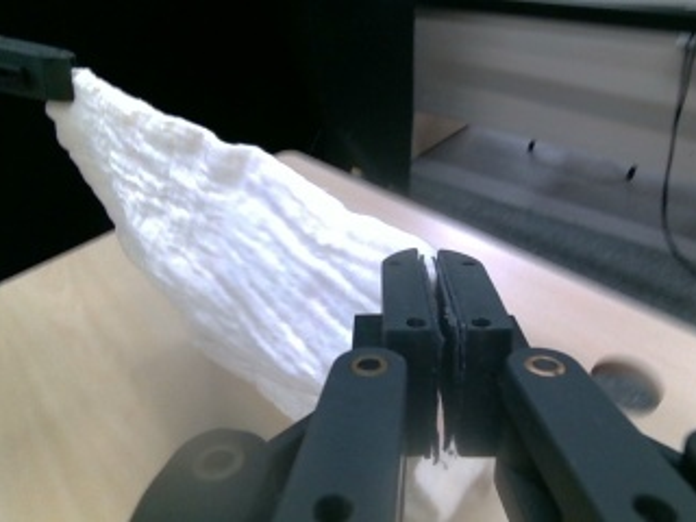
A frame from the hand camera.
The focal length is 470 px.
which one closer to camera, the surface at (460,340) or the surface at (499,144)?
The surface at (460,340) is closer to the camera.
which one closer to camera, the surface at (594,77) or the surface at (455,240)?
The surface at (455,240) is closer to the camera.
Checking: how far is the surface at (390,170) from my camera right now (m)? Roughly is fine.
1.4 m or so.
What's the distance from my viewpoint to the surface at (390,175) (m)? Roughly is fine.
The depth is 1.4 m.
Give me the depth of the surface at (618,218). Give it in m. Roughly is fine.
Close to 1.5 m.
